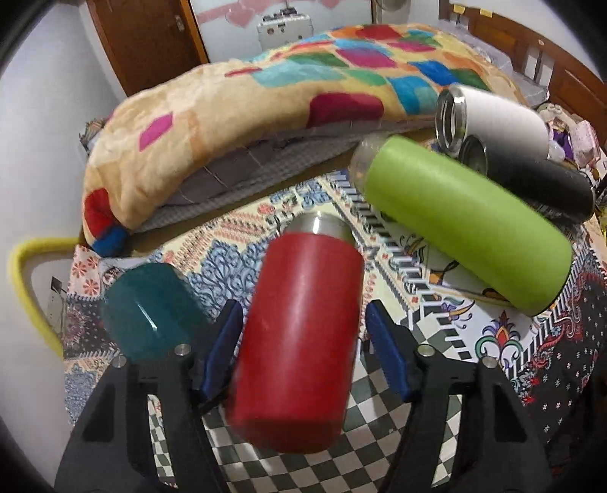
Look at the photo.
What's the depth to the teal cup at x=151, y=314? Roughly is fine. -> approximately 4 inches
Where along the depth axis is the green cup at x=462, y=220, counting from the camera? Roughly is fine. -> approximately 5 inches
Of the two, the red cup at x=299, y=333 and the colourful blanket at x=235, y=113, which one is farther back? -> the colourful blanket
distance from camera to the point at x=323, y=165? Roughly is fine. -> approximately 19 inches
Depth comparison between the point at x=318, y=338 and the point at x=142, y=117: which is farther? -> the point at x=142, y=117
